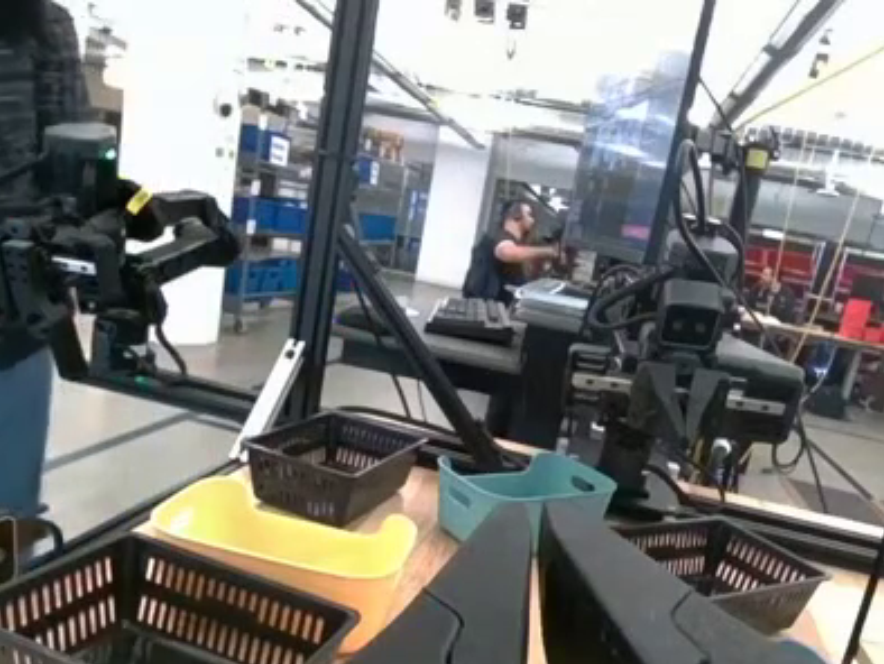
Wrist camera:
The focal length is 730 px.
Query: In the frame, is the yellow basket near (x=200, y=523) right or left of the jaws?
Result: Left.
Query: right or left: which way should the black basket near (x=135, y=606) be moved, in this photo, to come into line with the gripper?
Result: Right.
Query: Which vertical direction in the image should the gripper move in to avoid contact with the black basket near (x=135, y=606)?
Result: Up.
